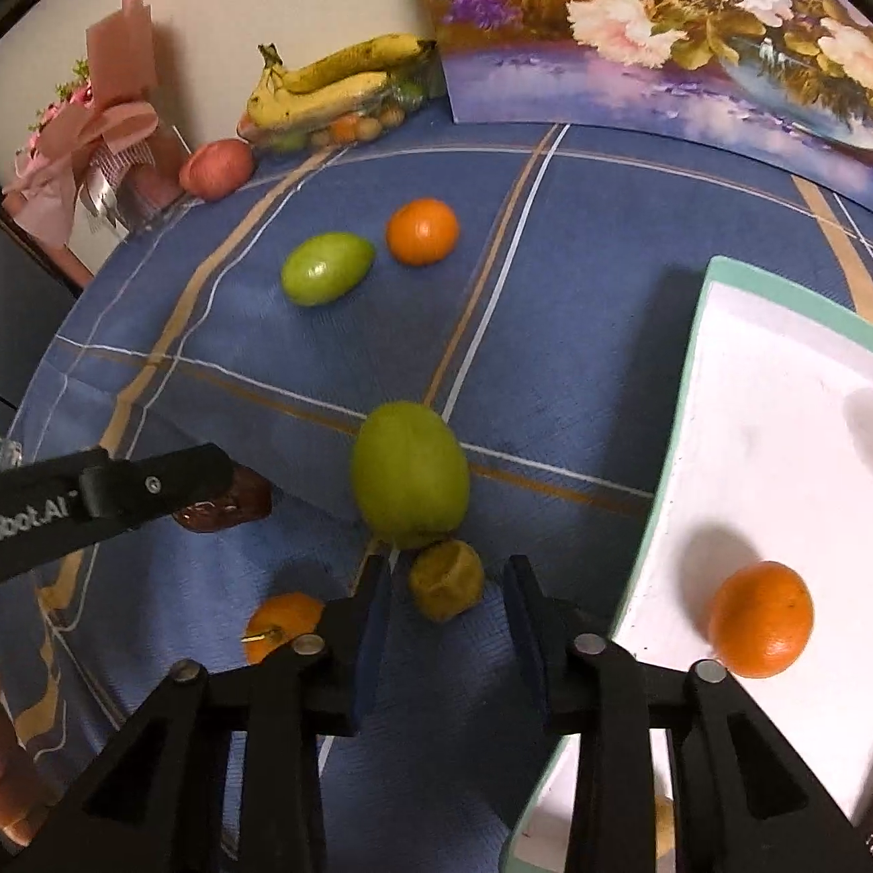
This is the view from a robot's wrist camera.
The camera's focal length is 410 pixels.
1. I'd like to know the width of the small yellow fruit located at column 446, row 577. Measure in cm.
2.3 centimeters
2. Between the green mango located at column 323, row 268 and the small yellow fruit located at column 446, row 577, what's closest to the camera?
The small yellow fruit
